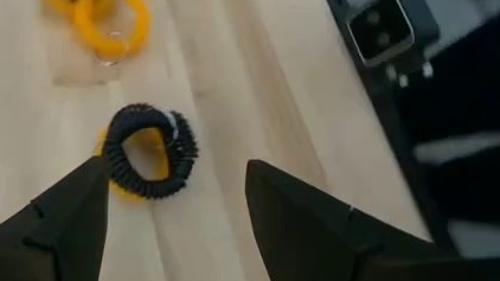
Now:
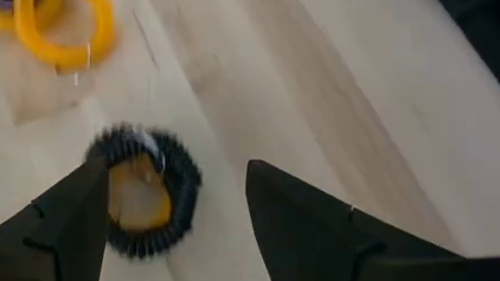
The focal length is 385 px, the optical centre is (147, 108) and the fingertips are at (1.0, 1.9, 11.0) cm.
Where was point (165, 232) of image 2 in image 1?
[165, 184]
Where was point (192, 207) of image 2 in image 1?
[188, 172]
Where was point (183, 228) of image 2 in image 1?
[179, 182]
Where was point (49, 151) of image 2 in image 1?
[76, 113]
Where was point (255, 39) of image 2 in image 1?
[242, 74]
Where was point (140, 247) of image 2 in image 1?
[144, 191]
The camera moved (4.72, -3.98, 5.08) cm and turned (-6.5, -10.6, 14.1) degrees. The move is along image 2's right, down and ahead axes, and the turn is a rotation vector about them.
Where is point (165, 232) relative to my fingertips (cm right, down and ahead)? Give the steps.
In image 1: (165, 184)
Lens distortion: small
Without the rotation = (165, 184) rotated by (6.5, 10.6, -14.1) degrees = (249, 126)
Disparity in y = 126 - 232 = -106 px
Pixels from centre = 126 - 108 = 18 px
Depth = (focal length × move down - pixels from centre × move ahead) / disparity = (385 × (-3.98) - 18 × 5.08) / (-106) = (-1532.3 - 91.44) / (-106) = -1623.74 / (-106) = 15.3 cm
Right of the camera = (x - centre x) × depth / focal length = (165 - 147) × 15.3 / 385 = 0.7 cm
Down from the camera = (y - centre y) × depth / focal length = (232 - 108) × 15.3 / 385 = 4.9 cm
From the fingertips = (right, down, depth) - fingertips = (0.7, 4.9, 15.3) - (1.0, 1.9, 11.0) = (-0.3, 3.0, 4.3) cm
Would closing now pinch that exact spot? no
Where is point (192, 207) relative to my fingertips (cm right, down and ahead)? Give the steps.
In image 1: (188, 172)
Lens distortion: small
Without the rotation = (188, 172) rotated by (6.5, 10.6, -14.1) degrees = (270, 109)
Disparity in y = 109 - 207 = -98 px
Pixels from centre = 109 - 108 = 1 px
Depth = (focal length × move down - pixels from centre × move ahead) / disparity = (385 × (-3.98) - 1 × 5.08) / (-98) = (-1532.3 - 5.08) / (-98) = -1537.38 / (-98) = 15.7 cm
Right of the camera = (x - centre x) × depth / focal length = (192 - 147) × 15.7 / 385 = 1.8 cm
Down from the camera = (y - centre y) × depth / focal length = (207 - 108) × 15.7 / 385 = 4.0 cm
From the fingertips = (right, down, depth) - fingertips = (1.8, 4.0, 15.7) - (1.0, 1.9, 11.0) = (0.8, 2.1, 4.7) cm
Would closing now pinch that exact spot? no
